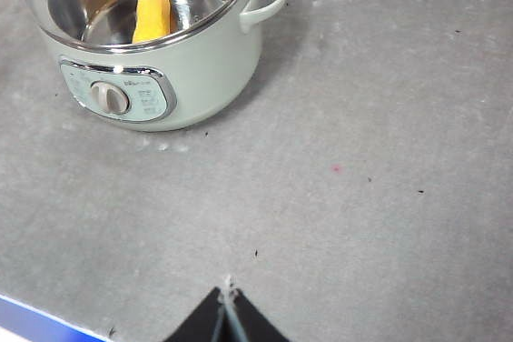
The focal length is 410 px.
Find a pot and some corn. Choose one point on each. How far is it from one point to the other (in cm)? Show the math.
Pot: pixel (159, 76), depth ≈ 39.6 cm
Corn: pixel (153, 21), depth ≈ 46.7 cm
Gap across the image ≈ 8.9 cm
Depth gap = 46.7 − 39.6 = 7.1 cm
Straight-line distance = √(gap across the image² + depth gap²) = √(8.9² + 7.1²) = 11.4 cm
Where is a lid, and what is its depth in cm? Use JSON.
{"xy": [114, 23], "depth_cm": 50.5}
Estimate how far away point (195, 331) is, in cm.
9.7
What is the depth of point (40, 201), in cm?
47.2
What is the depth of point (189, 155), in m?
0.480
